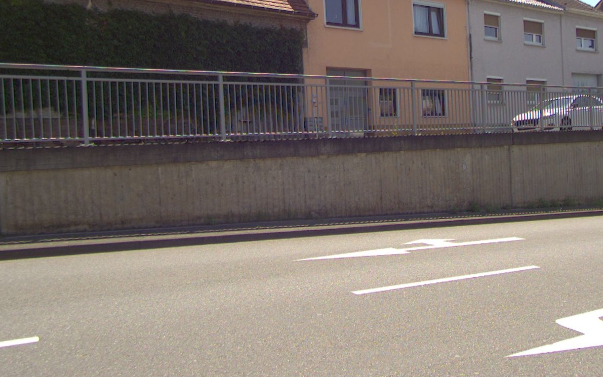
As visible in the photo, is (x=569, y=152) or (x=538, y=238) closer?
(x=538, y=238)

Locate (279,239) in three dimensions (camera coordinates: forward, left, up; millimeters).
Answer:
(8556, 377, -819)

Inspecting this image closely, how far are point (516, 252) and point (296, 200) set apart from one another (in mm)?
4423

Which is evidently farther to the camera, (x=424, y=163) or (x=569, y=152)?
(x=569, y=152)

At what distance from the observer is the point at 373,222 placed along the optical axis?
33.1 ft

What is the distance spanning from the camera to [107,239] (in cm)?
765

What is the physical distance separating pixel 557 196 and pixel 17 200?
1390 centimetres

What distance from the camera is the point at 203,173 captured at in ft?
30.9

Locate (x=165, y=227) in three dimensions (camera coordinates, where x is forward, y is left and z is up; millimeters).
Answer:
(8790, 2369, -652)

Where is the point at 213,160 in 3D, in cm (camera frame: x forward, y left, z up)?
(953, 168, 52)

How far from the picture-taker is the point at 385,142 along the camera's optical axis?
11376 mm

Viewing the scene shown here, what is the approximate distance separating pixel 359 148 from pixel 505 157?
16.2 feet

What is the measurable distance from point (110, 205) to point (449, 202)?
795 centimetres

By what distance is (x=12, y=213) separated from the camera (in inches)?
313

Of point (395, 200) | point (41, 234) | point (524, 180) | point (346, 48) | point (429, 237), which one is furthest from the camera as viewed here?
point (346, 48)

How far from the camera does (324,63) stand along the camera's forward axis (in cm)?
1888

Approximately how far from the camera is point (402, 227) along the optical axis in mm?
10060

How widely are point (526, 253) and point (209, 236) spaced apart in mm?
5021

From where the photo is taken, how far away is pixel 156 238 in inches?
313

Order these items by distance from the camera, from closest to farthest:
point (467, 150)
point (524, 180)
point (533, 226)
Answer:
point (533, 226) → point (467, 150) → point (524, 180)

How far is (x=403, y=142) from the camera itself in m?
11.7

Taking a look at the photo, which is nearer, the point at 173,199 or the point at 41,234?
the point at 41,234

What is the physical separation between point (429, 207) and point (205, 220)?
5.66m
